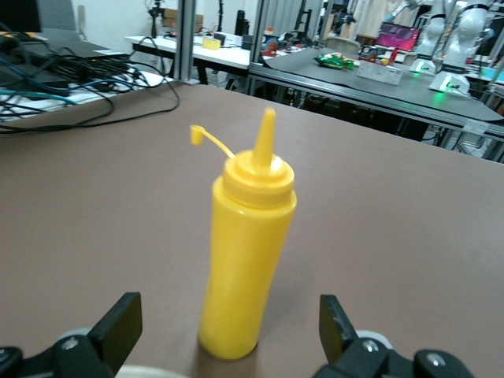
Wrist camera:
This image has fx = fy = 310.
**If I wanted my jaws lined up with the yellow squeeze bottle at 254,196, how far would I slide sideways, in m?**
0.011 meters right

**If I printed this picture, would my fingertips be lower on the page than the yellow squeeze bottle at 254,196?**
yes

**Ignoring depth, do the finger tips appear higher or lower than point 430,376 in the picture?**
higher

